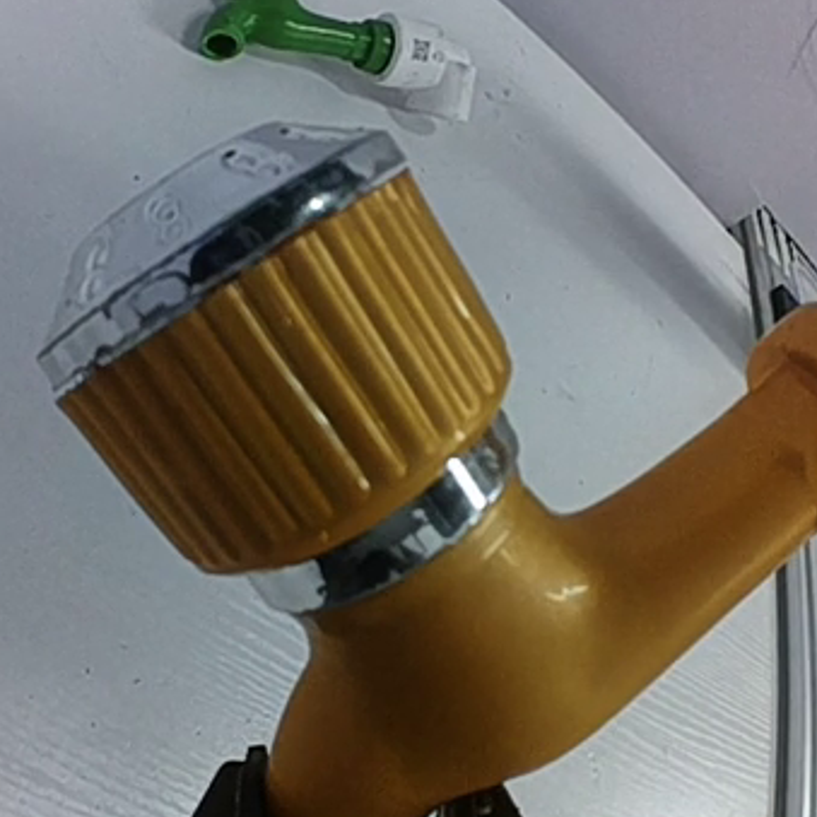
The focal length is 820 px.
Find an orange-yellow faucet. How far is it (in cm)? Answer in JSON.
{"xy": [275, 353], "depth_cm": 5.8}
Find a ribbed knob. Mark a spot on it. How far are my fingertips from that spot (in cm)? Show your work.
Where the fingertips would meet: at (368, 791), depth ~ 9.4 cm
Ribbed knob: at (271, 425), depth ~ 5.9 cm
Ahead = object depth - fingertip depth = 5.9 - 9.4 = -3.5 cm
Right of the fingertips ~ -0.7 cm
Down from the fingertips ~ -4.8 cm
Straight-line distance = sqrt(ahead**2 + right**2 + down**2) = sqrt((-3.5)**2 + (-0.7)**2 + (-4.8)**2) = 6.0 cm
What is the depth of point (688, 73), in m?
0.626
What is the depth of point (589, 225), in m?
0.503
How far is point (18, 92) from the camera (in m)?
0.274
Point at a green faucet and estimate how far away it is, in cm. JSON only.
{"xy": [266, 10], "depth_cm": 35.4}
